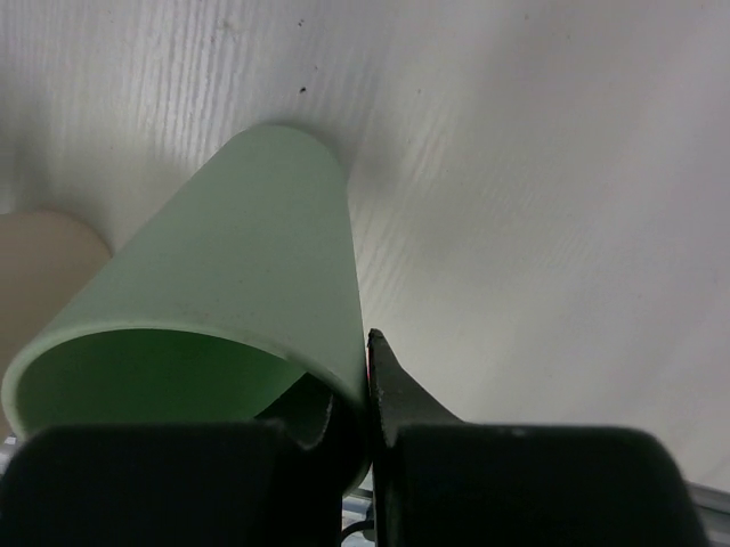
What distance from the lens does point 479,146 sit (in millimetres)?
202

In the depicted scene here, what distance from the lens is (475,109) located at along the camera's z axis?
0.637 feet

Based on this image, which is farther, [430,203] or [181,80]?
[430,203]

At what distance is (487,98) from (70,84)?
0.179 meters

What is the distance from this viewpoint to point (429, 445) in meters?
0.033

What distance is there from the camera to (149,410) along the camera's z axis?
0.126 meters

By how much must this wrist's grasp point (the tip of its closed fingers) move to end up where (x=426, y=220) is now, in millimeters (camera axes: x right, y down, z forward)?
(33, -47, 70)

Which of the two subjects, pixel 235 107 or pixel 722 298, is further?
pixel 722 298

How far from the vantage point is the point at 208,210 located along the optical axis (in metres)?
0.117

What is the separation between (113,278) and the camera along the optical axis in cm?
9.3

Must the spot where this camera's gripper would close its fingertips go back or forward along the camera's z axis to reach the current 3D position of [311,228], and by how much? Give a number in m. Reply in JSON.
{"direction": "back", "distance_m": 0.022}

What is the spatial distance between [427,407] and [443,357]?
0.596 ft

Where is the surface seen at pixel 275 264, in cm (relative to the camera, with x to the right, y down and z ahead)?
(-2.0, -0.2, 10.4)

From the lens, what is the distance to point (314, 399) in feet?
0.286

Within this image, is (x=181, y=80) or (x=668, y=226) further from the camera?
(x=668, y=226)

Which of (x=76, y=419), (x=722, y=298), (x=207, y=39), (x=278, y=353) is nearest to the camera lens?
(x=278, y=353)

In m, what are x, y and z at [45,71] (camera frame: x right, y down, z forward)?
(-0.134, -0.086, 0.185)

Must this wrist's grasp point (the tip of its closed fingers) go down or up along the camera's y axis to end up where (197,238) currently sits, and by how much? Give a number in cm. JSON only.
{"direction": "up", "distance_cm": 2.9}

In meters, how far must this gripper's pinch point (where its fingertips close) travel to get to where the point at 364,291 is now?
0.089

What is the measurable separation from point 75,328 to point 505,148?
0.597 feet

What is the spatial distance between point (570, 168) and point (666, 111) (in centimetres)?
4.5

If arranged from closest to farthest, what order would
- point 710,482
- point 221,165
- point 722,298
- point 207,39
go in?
point 221,165
point 207,39
point 722,298
point 710,482

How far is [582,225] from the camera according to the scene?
221mm

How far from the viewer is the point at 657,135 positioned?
0.657 feet

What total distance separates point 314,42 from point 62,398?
0.155m

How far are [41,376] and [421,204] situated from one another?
0.163m

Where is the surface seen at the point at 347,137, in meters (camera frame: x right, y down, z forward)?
(-0.007, -0.061, 0.199)
